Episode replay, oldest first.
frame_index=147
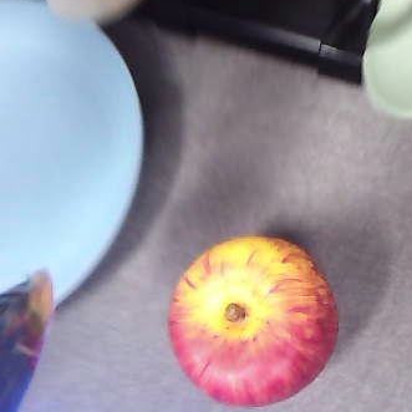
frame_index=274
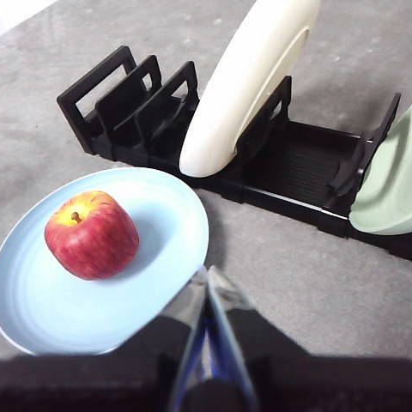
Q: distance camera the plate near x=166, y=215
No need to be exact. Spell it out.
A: Three hundred seventy-eight millimetres
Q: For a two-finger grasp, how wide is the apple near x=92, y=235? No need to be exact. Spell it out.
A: Seventy-three millimetres
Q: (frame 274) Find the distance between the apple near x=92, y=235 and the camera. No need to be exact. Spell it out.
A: Two hundred ninety-nine millimetres
